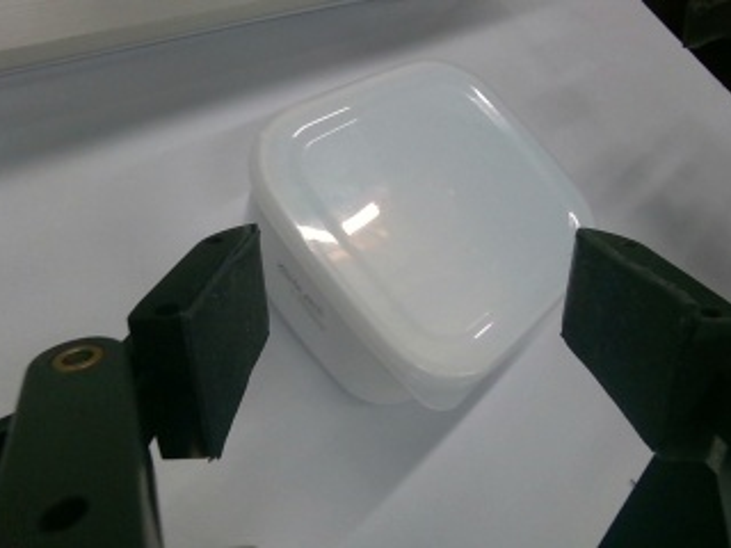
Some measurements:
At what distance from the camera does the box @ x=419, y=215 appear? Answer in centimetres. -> 17.3 cm
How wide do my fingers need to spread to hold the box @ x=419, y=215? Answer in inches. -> 4.3 in
